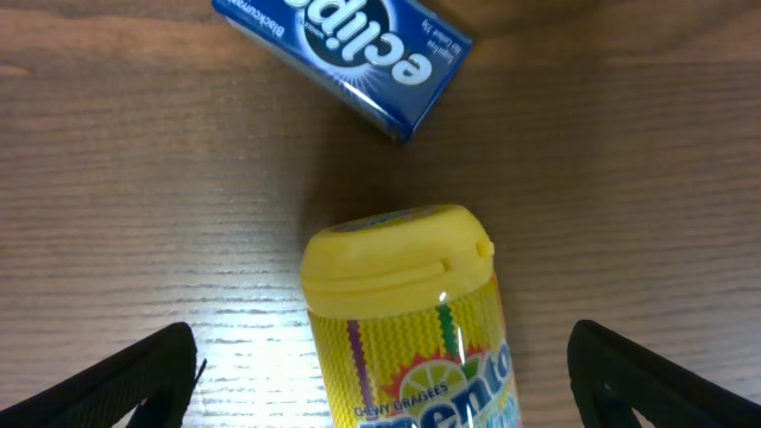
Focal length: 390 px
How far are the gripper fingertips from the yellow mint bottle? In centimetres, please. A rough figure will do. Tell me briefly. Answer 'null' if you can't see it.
From the end effector fingertips to the yellow mint bottle it is 1 centimeter.
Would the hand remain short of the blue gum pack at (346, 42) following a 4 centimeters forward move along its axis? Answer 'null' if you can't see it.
yep
